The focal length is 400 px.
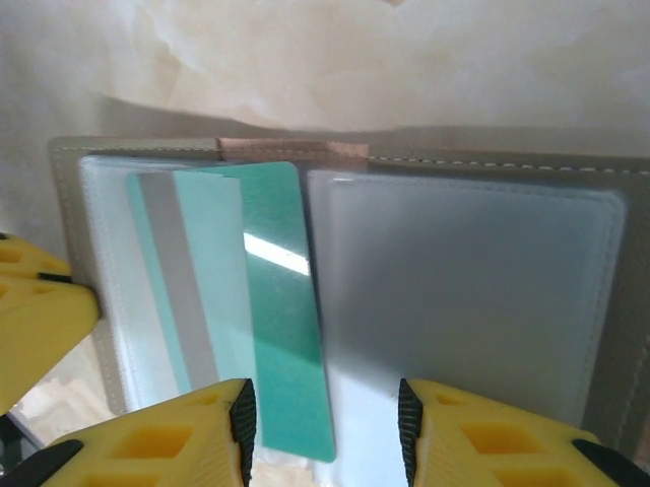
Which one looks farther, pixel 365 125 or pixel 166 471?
pixel 365 125

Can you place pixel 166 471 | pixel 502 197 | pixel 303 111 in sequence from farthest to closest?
pixel 303 111 > pixel 502 197 > pixel 166 471

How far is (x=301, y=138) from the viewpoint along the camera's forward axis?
10.0cm

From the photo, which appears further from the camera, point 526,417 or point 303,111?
point 303,111

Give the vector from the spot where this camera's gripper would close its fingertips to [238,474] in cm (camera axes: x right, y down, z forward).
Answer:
(-1.8, 1.1, -1.3)

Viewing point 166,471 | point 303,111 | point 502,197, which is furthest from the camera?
point 303,111

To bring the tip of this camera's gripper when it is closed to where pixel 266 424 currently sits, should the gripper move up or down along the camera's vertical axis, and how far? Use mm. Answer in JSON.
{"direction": "down", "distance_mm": 18}

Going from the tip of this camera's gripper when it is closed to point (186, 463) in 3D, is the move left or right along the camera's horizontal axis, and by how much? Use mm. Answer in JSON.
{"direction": "left", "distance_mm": 21}

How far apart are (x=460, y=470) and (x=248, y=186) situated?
0.239 feet

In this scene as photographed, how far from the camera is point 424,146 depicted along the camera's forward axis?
0.09 metres

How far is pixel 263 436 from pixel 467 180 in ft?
0.31

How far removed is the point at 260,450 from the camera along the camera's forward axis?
0.13m

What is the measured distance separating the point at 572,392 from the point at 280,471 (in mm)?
102

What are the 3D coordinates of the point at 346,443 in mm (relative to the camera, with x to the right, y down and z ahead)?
(6, 55, 112)

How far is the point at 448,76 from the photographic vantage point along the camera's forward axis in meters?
0.08

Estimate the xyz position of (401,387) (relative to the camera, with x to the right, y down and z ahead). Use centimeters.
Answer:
(1.7, 3.1, 8.9)

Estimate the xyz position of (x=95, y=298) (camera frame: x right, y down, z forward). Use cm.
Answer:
(-7.9, 1.8, 13.7)

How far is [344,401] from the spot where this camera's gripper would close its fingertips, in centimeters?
1.7

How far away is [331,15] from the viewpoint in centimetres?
8.8

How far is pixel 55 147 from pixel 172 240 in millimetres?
68

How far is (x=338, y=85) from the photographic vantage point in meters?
0.09

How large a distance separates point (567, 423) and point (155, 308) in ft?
0.38

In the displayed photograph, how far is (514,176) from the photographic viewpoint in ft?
0.25

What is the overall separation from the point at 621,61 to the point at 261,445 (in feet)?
0.43

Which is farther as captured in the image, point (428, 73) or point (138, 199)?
point (138, 199)

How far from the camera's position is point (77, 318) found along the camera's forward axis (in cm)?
12.9

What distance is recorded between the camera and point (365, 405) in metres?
0.10
